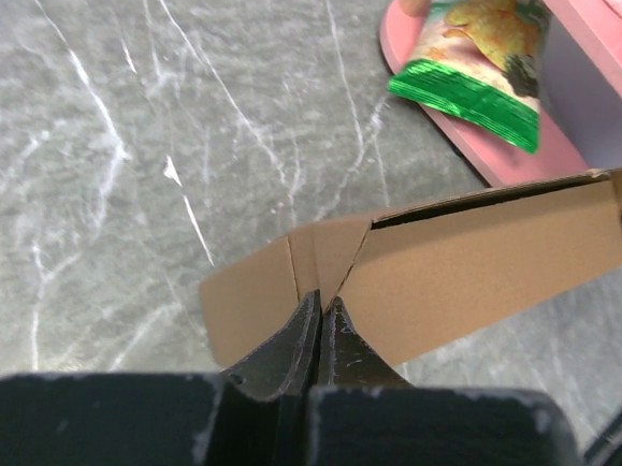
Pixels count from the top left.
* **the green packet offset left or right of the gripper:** 13.5 cm to the right
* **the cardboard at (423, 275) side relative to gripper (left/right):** right
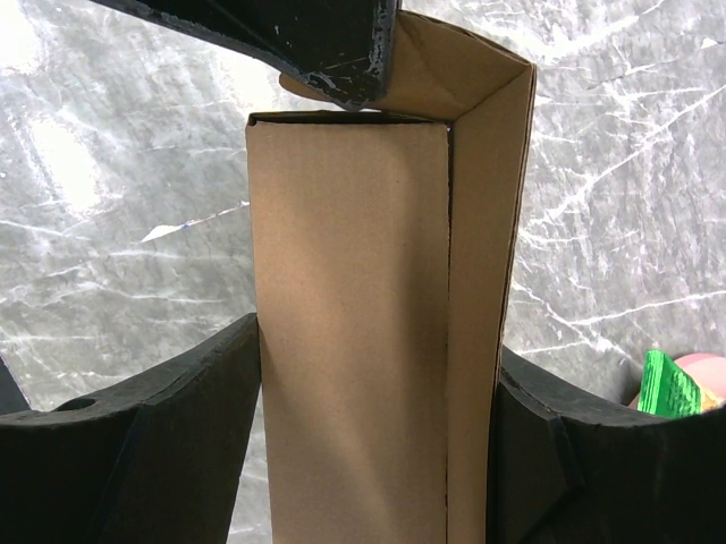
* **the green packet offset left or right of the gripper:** 25.9 cm to the right
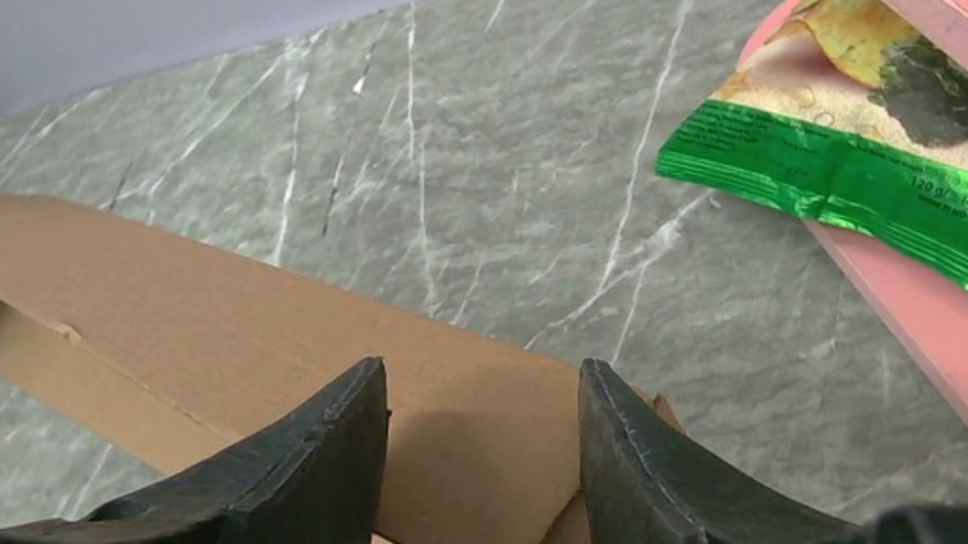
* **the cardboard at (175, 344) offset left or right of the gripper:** 8.0 cm to the left
